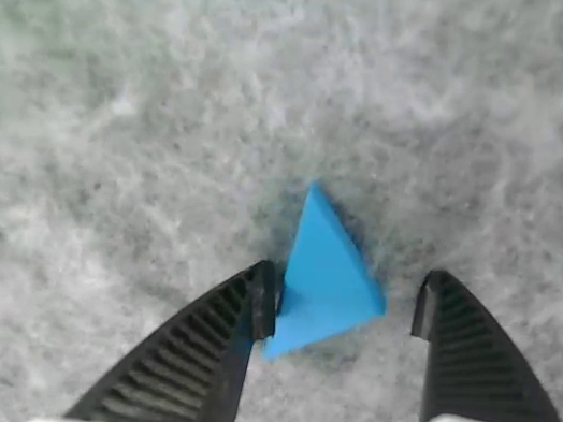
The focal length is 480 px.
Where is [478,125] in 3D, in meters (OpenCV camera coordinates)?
(0.041, -0.018, 0.100)

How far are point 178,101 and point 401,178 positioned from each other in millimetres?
51

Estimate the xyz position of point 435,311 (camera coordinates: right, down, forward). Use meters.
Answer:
(0.034, 0.022, 0.106)

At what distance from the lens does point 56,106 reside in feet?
0.342

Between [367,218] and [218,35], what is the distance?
0.051 meters

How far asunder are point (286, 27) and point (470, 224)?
0.060 meters

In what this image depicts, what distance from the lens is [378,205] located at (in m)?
0.109

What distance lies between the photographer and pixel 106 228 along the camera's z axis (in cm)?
11.7

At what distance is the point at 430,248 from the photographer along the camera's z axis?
0.372 ft

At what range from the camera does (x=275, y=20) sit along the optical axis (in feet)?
0.308

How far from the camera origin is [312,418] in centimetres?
14.0

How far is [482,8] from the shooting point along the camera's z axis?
9.0cm

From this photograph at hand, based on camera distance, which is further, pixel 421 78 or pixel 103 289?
pixel 103 289

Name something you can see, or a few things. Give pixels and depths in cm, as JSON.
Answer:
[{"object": "small blue triangle", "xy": [326, 278], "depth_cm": 11.3}]

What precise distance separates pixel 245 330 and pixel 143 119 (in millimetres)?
51

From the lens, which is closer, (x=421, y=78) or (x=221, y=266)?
(x=421, y=78)

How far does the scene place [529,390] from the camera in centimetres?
8.4

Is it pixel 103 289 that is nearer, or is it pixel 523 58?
pixel 523 58
